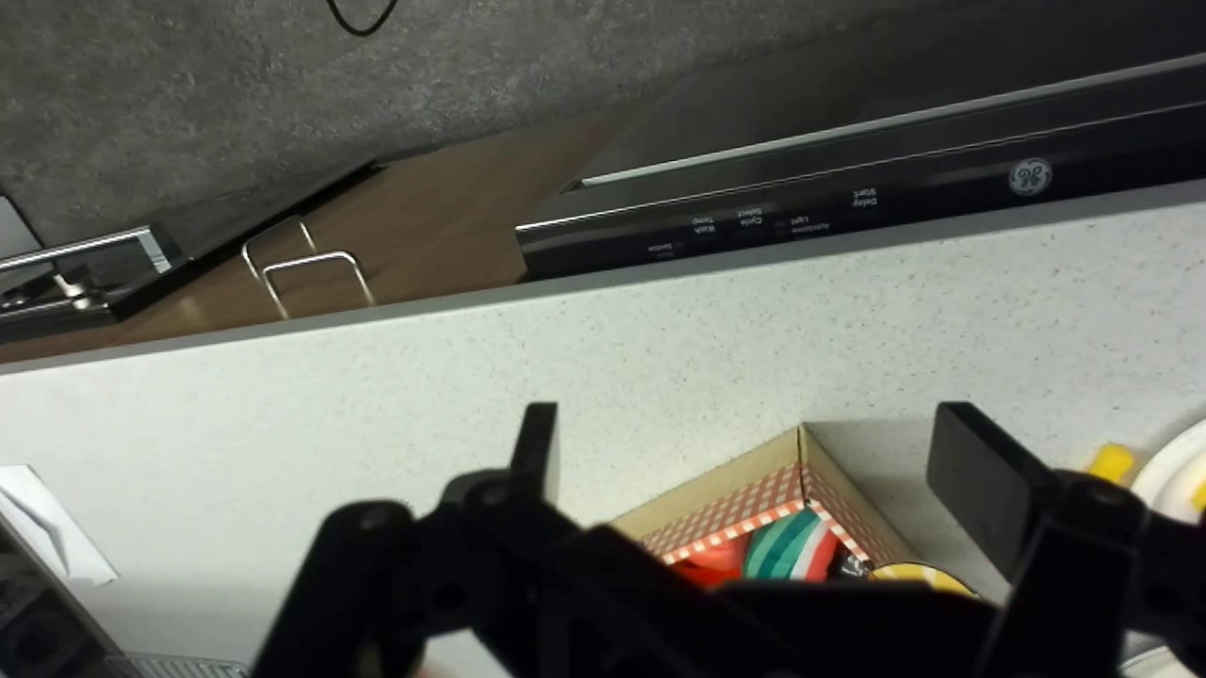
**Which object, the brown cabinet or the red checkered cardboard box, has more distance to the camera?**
the brown cabinet

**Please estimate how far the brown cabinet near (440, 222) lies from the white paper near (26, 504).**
543 millimetres

